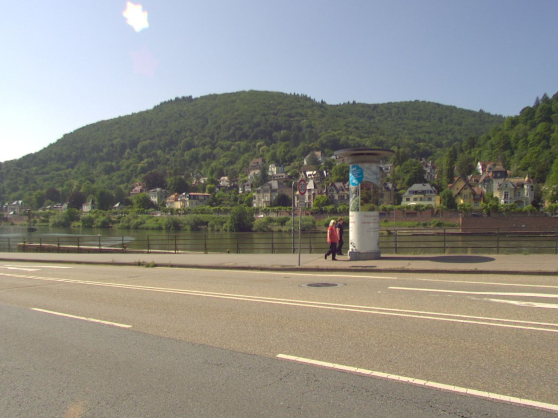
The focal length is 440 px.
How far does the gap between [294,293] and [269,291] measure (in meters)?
0.81

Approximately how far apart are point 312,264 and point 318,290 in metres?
5.89

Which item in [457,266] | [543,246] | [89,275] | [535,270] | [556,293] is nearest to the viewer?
[556,293]

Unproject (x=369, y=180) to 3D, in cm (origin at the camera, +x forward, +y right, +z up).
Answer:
(1731, 356, 108)

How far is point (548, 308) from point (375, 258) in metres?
9.50

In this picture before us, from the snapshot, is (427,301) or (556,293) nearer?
(427,301)

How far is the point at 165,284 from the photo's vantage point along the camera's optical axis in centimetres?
1259

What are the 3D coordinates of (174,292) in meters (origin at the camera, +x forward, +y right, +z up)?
(10.65, -2.56, -2.00)

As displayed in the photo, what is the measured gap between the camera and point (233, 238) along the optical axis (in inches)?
895

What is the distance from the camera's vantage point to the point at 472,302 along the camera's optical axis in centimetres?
864

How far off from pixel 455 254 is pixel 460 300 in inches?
373

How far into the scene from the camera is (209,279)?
1365cm

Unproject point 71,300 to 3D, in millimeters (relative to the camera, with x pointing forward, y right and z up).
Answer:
(9728, -4648, -1991)

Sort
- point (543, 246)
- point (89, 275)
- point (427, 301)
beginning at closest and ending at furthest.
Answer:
point (427, 301) → point (89, 275) → point (543, 246)

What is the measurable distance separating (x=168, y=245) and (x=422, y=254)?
13564 millimetres

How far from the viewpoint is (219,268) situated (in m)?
17.3

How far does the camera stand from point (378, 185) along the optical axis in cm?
1763

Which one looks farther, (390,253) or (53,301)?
(390,253)

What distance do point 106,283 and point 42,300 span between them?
3.50 metres

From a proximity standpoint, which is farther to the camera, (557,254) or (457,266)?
(557,254)

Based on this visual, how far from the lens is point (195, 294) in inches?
405

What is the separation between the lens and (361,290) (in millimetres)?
10660

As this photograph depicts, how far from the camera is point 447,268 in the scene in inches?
552
